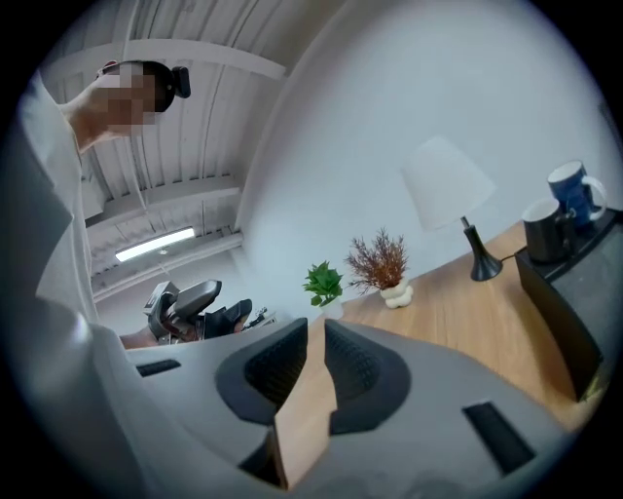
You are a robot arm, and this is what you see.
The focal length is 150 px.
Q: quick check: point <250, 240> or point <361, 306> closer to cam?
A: point <361, 306>
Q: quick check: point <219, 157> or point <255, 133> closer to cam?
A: point <255, 133>
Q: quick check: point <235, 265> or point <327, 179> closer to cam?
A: point <327, 179>
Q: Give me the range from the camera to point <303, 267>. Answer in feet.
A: 6
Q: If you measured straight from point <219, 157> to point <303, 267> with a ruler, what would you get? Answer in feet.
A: 7
